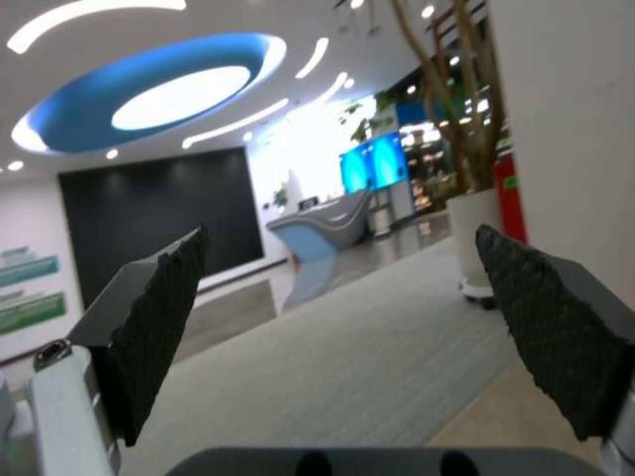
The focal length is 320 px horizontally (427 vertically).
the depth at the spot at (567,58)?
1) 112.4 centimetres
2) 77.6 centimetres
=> 1
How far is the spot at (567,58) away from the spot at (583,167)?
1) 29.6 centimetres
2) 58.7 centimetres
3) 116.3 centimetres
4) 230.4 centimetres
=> 1
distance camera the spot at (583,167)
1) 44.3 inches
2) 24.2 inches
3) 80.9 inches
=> 1
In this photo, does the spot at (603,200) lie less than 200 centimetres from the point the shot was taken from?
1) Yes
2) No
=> 1
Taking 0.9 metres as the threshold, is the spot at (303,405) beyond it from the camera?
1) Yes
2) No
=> 1
